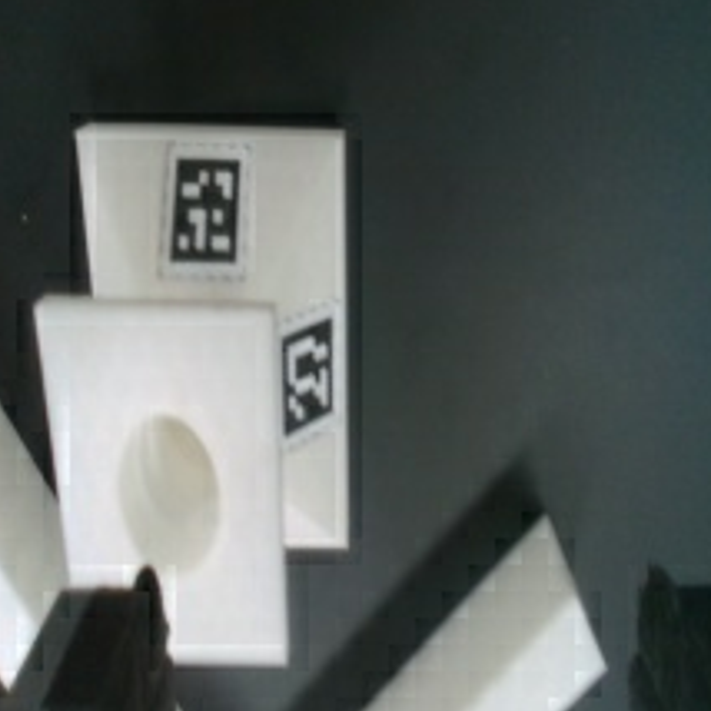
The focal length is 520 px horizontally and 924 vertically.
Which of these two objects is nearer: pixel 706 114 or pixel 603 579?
pixel 706 114

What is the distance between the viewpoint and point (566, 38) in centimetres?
17.3

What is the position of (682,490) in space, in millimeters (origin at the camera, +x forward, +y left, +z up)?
(205, -129, -30)

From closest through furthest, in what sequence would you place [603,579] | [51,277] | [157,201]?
[157,201]
[51,277]
[603,579]

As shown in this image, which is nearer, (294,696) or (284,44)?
(284,44)

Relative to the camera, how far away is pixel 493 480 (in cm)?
20.6

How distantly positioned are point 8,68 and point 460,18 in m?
0.152

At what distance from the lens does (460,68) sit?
6.93 inches

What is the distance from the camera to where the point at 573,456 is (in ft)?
0.668

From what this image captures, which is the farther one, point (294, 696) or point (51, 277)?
point (294, 696)

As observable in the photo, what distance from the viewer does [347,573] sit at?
216 millimetres

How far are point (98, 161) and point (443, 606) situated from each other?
15.9 centimetres

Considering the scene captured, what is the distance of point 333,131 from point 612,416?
0.122 metres

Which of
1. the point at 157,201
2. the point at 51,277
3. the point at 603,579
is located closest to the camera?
the point at 157,201

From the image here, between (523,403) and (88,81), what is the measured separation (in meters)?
0.168

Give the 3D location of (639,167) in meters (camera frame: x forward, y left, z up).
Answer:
(0.181, -0.099, 0.037)

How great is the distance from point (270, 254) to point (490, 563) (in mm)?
115

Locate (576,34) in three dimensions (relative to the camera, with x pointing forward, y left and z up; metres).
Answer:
(0.173, -0.074, 0.060)

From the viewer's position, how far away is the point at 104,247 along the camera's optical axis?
0.171 m

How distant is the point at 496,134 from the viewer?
0.591 feet

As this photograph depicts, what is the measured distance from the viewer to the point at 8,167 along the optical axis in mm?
186

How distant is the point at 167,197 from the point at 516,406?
13.2cm

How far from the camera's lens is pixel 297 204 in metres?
0.170
